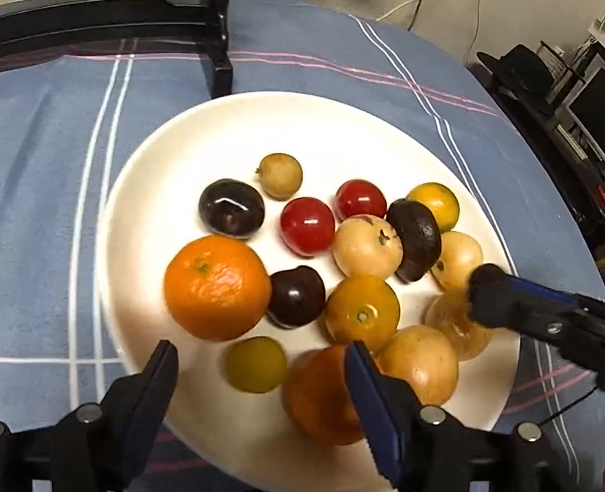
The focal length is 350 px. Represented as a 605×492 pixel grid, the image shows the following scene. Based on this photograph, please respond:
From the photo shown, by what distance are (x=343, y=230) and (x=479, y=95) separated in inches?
15.80

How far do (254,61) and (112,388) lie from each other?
1.037 ft

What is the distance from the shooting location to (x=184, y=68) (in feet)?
0.926

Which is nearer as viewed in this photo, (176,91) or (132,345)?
(132,345)

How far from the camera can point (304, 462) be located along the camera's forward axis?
5.02 inches

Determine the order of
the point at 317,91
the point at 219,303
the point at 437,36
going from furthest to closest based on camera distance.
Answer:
1. the point at 437,36
2. the point at 317,91
3. the point at 219,303

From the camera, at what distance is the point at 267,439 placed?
0.132m

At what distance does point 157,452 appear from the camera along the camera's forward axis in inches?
4.91

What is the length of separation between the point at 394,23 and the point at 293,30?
0.770m

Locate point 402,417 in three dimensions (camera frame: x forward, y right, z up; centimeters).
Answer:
(7.9, 2.6, -4.3)

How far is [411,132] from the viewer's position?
12.13 inches

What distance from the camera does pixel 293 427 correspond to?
14.3 centimetres

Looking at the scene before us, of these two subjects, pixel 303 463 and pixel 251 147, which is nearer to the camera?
pixel 303 463

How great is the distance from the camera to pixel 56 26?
208mm

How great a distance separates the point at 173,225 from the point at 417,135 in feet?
0.787

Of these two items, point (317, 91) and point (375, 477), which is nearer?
point (375, 477)

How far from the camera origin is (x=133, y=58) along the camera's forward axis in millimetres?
271

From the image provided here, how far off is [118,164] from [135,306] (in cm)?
11.2

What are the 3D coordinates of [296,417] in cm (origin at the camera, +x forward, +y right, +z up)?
(13.8, -0.1, -7.3)

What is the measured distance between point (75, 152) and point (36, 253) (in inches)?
3.12

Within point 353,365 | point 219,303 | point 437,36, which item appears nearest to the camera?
point 353,365

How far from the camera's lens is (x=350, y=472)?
0.427 ft

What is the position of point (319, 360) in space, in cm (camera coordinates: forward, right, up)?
(14.2, 0.8, -4.8)
